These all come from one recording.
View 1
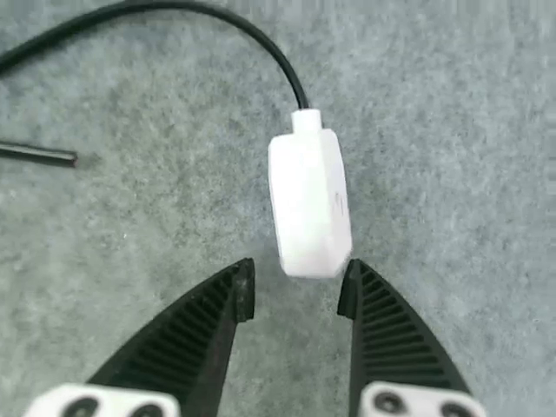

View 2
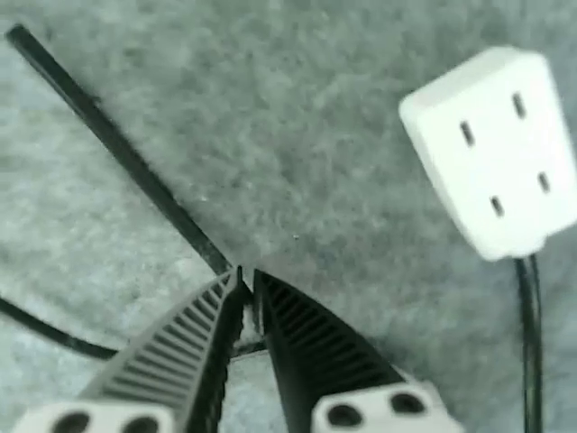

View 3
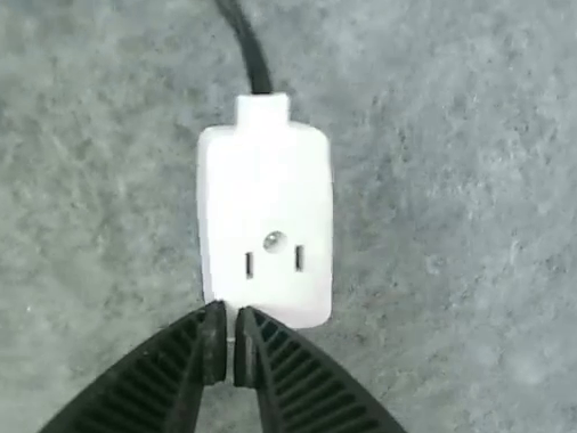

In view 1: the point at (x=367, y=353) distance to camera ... 9.0 cm
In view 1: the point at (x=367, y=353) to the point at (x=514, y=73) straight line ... 23.2 cm
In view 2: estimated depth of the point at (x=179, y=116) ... 10.8 cm
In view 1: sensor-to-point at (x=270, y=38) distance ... 17.3 cm
